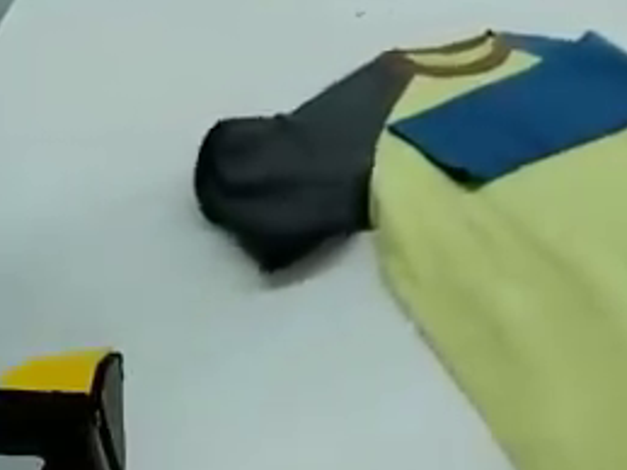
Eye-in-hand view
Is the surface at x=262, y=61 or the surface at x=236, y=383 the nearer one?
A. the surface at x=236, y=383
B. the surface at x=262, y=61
A.
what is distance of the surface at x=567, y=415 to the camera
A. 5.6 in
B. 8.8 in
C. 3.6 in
B.
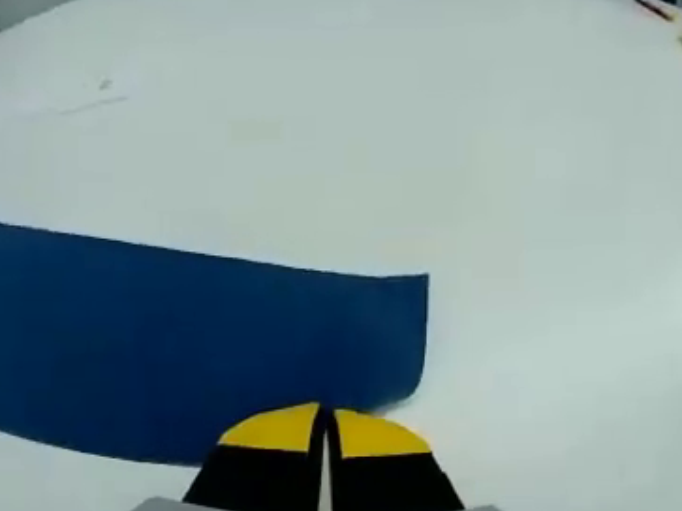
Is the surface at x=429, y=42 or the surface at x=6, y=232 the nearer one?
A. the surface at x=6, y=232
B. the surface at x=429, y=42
A.
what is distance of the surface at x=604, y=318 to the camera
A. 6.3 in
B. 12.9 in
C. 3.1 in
A.
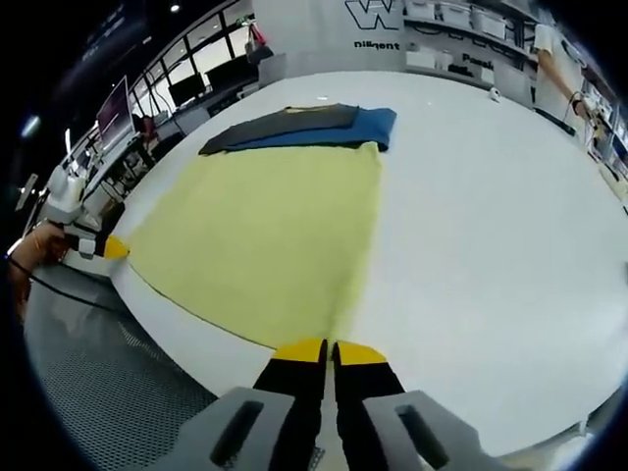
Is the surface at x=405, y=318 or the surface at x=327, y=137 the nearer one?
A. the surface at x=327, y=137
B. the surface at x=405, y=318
B.
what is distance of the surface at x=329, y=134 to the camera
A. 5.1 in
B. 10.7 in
B.
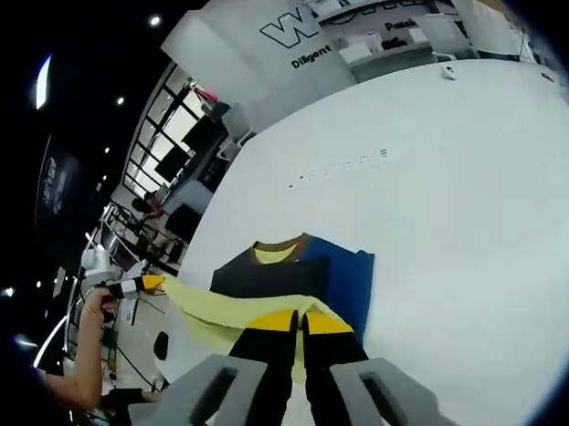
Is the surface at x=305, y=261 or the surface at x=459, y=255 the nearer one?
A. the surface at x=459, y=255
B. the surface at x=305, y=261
A.
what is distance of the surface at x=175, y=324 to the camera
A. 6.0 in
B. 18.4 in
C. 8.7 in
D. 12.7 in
B.
